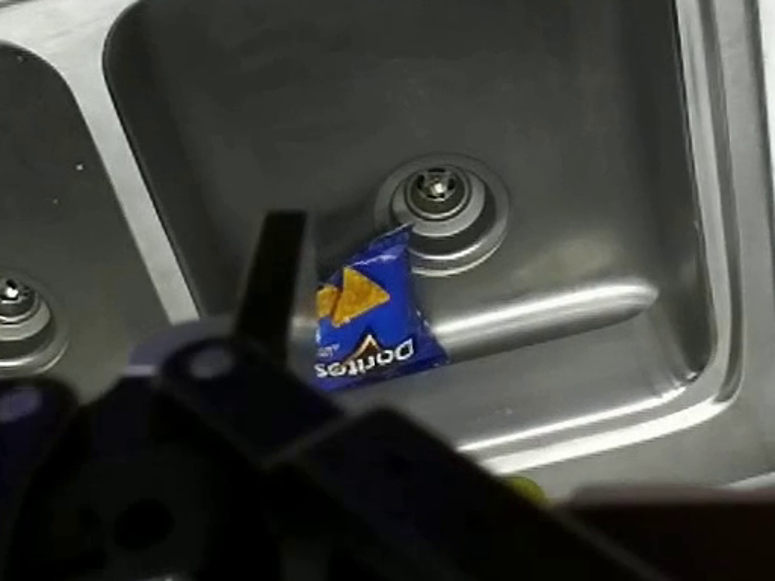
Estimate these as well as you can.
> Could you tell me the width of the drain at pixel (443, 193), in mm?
81 millimetres
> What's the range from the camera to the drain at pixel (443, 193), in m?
0.868 metres
